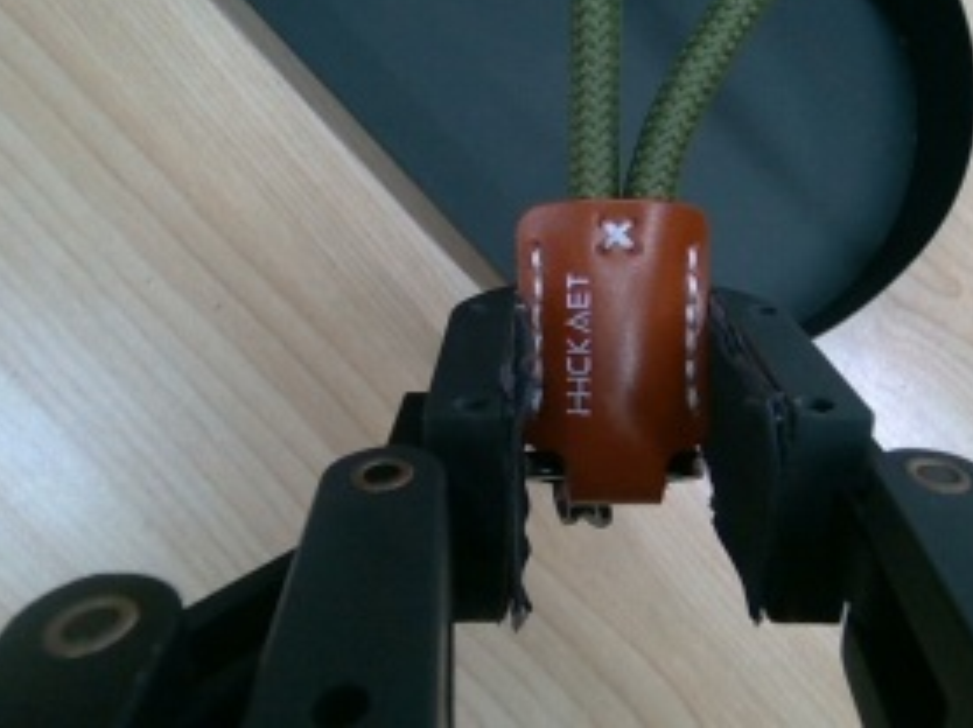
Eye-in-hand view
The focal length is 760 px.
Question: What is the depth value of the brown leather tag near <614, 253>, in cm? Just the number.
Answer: 9

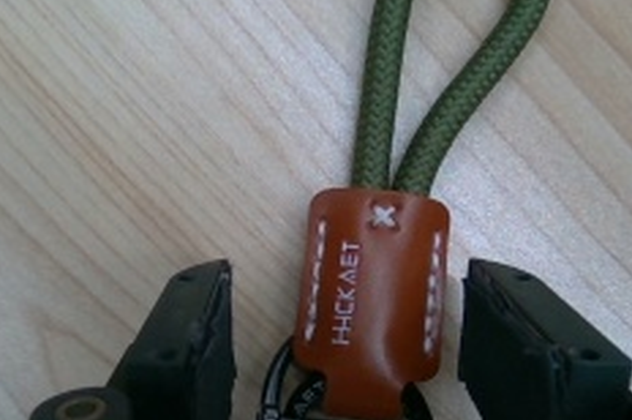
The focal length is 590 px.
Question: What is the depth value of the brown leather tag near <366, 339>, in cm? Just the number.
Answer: 10

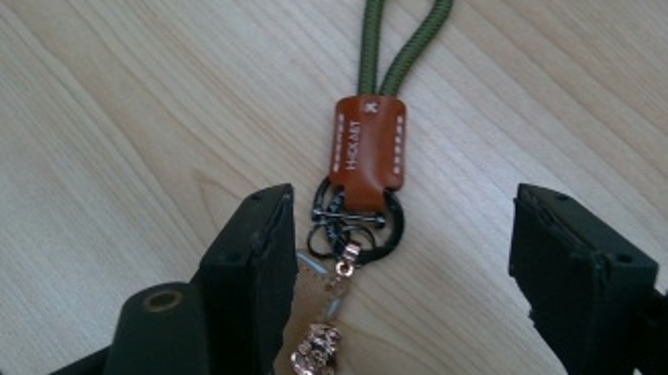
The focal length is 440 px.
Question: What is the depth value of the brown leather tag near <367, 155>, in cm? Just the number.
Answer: 15

